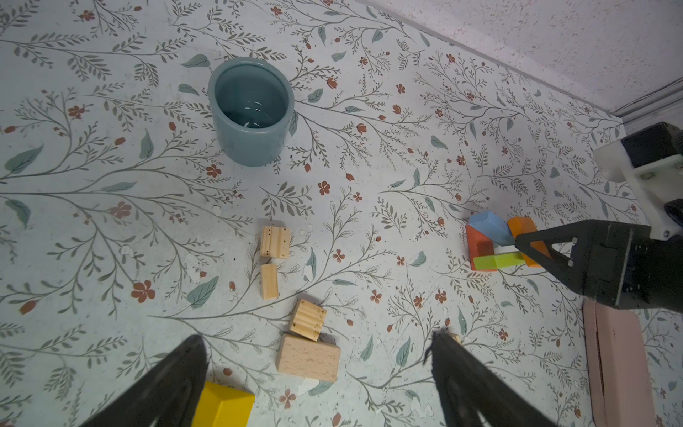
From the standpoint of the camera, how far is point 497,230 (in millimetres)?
309

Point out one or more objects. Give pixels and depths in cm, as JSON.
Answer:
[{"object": "yellow block", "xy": [221, 404], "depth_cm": 19.1}, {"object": "mug", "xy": [251, 111], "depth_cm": 28.1}, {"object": "table", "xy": [369, 148], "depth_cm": 33.2}]

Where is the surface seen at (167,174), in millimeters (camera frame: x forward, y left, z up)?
(250, 161, 36)

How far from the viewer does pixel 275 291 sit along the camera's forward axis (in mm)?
224

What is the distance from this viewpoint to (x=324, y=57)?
35.0 cm

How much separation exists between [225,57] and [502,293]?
47.8cm

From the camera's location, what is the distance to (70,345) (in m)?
0.196

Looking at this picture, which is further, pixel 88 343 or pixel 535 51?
pixel 535 51

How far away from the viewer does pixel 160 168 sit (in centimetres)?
24.9

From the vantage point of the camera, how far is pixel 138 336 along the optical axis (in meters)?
0.211

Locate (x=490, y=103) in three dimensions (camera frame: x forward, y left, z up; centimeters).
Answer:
(43.8, -31.1, 18.5)

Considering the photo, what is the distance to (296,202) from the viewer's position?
0.283 m

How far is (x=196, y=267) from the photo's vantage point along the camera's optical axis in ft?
0.776

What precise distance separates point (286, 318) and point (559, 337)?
0.402 metres

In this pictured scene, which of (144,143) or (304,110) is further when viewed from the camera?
(304,110)

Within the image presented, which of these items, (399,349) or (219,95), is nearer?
(219,95)

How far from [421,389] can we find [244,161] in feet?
1.013

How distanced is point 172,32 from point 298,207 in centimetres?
25.3
